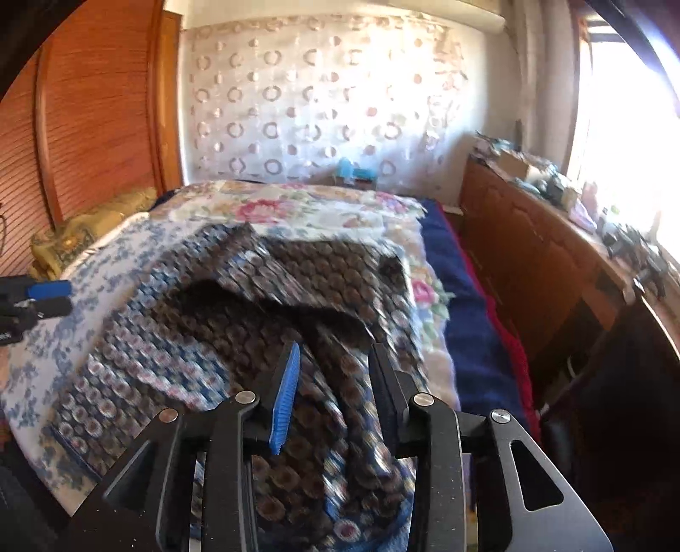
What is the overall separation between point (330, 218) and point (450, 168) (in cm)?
135.5

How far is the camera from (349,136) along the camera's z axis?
178.2 cm

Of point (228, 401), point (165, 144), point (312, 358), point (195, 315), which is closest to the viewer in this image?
point (228, 401)

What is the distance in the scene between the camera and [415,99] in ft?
4.985

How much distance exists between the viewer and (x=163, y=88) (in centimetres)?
131.8

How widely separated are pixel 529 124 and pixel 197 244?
206.6cm

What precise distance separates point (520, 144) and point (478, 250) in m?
0.924

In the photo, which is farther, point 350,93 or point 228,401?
point 350,93

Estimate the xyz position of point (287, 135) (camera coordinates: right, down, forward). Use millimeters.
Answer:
(-365, -1139, 1798)

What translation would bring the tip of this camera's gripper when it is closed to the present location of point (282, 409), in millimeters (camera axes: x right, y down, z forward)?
(-18, 6, -52)

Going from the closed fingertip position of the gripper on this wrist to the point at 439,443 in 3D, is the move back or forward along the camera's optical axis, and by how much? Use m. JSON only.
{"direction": "back", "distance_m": 0.074}

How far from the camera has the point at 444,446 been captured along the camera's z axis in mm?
54

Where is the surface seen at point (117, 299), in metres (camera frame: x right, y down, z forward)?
(-0.282, 0.024, 0.253)

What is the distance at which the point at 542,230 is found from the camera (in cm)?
92.5

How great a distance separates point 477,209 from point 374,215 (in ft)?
3.269

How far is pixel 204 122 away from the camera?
5.642 feet

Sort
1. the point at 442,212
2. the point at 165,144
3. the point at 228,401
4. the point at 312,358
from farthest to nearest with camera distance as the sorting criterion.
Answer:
1. the point at 165,144
2. the point at 442,212
3. the point at 312,358
4. the point at 228,401

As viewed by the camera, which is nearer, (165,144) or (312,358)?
(312,358)

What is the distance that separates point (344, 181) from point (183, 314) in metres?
1.772

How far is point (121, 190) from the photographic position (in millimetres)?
861

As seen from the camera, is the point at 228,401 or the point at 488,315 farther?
the point at 488,315

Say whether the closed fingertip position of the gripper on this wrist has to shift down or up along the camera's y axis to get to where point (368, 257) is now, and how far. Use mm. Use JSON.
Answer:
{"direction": "up", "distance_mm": 62}

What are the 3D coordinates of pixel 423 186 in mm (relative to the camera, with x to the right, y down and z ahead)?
(721, -763, 1928)

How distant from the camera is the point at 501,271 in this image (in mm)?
1276

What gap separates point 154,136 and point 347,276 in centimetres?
141.9

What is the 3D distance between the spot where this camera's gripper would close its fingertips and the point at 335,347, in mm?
56

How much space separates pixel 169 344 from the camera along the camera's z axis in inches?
7.65
